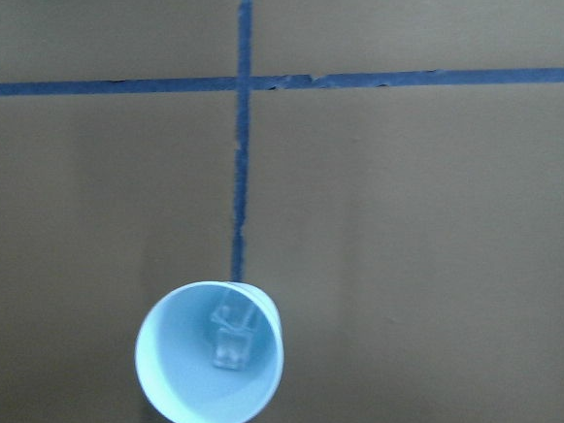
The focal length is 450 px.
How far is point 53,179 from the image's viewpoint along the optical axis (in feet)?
1.090

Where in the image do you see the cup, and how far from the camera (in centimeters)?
(165, 372), 25.6 centimeters

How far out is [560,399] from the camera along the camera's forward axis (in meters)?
0.289

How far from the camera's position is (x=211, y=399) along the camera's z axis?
0.259 metres

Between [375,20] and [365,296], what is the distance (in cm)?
19.0

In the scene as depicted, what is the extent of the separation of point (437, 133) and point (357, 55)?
0.251 ft

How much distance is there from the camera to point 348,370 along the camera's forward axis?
0.304m

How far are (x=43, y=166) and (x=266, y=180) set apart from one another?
16.8 cm

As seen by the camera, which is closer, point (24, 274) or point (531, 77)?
point (531, 77)

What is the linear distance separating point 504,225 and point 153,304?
0.247 m

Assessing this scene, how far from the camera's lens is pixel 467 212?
300mm

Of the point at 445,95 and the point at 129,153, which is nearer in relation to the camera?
the point at 445,95

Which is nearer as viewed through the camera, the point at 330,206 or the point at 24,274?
the point at 330,206

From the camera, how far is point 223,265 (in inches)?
12.45

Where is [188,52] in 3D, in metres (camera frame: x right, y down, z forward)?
(-0.067, -0.115, 0.325)

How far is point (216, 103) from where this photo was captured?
32.1cm

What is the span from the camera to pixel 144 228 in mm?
324

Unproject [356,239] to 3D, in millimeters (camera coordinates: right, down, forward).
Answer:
(51, 19, 307)
